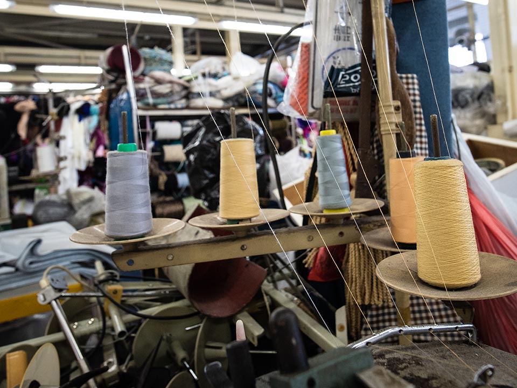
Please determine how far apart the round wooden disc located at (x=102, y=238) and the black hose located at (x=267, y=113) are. 1.5 feet
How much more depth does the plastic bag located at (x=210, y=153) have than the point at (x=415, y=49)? 2.6 feet
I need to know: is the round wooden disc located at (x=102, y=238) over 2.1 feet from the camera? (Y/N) Y
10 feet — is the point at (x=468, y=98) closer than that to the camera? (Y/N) Y
